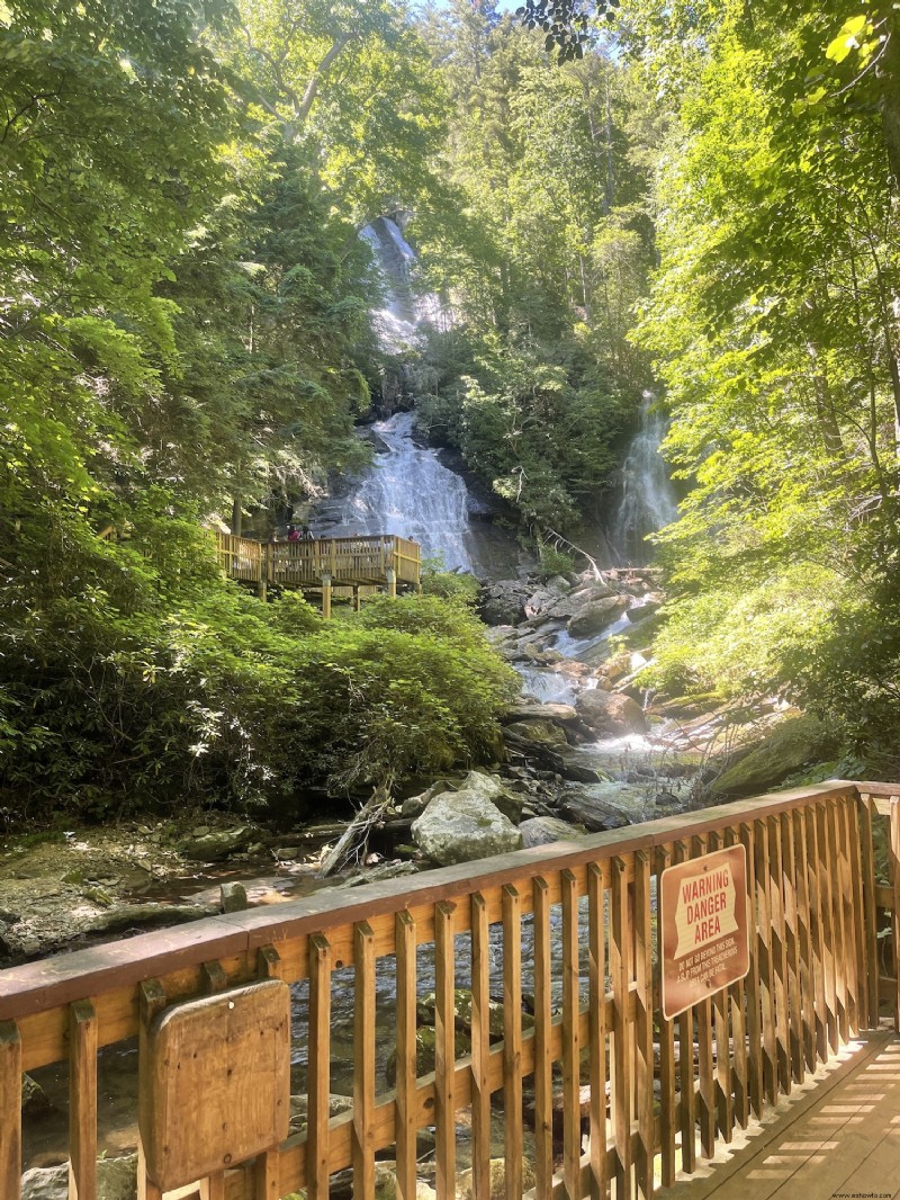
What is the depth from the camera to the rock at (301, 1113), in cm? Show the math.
Edge pixels: (290, 1109), (352, 1109)
Actual size across the line of sight ≈ 27.4 cm
Size in the image = 352 − 290 = 62 px
Focal length ≈ 750 px
Depth = focal length × actual size / size in the image = 750 × 27.4 / 62 = 331.5 cm
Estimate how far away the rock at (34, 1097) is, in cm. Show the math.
Edge pixels: (29, 1076), (29, 1119)
Actual size across the line of sight ≈ 21.8 cm
Size in the image = 1119 − 1076 = 43 px
Depth = focal length × actual size / size in the image = 750 × 21.8 / 43 = 380.2 cm
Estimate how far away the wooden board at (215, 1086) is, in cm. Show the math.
Edge pixels: (283, 982), (159, 1191)
Actual size across the line of sight ≈ 41.1 cm
Size in the image = √((283 − 159)² + (1191 − 982)²) = 243 px
Depth = focal length × actual size / size in the image = 750 × 41.1 / 243 = 126.9 cm
